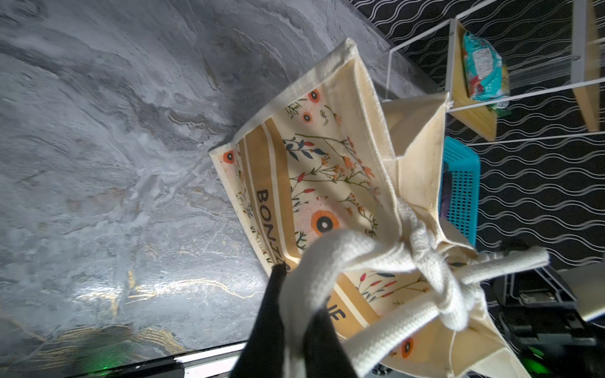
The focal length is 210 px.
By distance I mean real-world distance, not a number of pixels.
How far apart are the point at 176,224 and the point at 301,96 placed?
27.8cm

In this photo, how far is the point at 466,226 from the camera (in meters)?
0.728

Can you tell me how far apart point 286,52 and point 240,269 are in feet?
1.374

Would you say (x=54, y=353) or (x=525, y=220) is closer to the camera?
(x=54, y=353)

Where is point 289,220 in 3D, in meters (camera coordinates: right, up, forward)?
(-0.008, -0.044, 0.234)

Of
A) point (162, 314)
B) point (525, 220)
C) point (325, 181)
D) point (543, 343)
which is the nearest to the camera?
point (325, 181)

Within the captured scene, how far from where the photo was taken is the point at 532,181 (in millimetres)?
654

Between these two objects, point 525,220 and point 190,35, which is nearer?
point 190,35

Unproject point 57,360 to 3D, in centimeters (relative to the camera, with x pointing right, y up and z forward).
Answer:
(-28.5, -20.5, 25.2)

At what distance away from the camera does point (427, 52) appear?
2.179 ft

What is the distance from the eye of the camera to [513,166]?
0.695 meters

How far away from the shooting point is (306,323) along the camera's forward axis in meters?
0.065

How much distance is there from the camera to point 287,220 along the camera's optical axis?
0.234m

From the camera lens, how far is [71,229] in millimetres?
268

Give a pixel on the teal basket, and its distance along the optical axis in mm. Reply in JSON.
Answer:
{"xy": [462, 196], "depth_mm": 757}

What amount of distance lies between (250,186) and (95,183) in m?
0.214

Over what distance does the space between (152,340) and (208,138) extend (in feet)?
0.953

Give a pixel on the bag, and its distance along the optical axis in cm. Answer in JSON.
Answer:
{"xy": [311, 157], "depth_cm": 20.3}

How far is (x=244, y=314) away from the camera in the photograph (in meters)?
0.361

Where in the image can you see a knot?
(425, 261)
